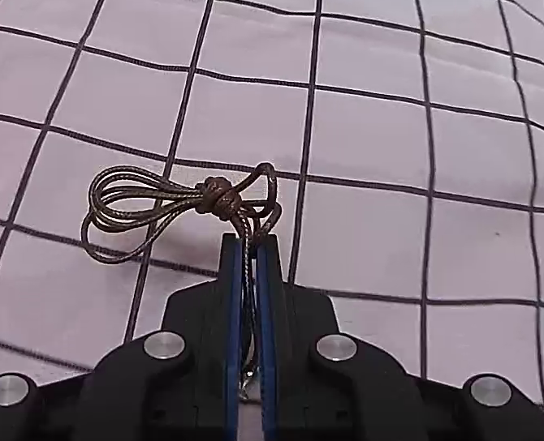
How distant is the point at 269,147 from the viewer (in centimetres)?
17.6

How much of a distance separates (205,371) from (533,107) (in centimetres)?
19.3

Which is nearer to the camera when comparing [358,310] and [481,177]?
[358,310]

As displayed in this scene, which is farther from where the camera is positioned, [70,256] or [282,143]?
[282,143]

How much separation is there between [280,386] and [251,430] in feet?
0.249

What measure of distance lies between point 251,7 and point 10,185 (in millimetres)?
122

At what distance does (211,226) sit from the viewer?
0.164 metres

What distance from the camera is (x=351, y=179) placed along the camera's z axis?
176mm

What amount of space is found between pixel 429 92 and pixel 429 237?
63 mm

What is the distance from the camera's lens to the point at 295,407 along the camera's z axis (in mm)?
73

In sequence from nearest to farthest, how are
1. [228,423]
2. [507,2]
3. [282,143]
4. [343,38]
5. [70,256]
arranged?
1. [228,423]
2. [70,256]
3. [282,143]
4. [343,38]
5. [507,2]

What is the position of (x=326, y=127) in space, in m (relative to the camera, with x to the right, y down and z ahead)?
(0.020, -0.034, 0.182)

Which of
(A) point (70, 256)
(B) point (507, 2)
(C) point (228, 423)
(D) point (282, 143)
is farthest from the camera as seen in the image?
(B) point (507, 2)

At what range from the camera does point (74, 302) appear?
0.479 feet

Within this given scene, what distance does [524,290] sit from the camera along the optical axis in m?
0.170

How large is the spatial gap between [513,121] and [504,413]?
166 mm

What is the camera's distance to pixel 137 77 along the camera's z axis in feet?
0.583

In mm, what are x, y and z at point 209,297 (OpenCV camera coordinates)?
(-12, 15, 96)

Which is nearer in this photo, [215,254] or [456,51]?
[215,254]

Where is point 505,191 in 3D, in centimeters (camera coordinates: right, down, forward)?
(9.3, -0.8, 18.3)

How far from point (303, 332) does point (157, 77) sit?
128mm

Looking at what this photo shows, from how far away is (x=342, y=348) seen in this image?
8.1 cm

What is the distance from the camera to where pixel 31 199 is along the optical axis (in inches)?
6.06
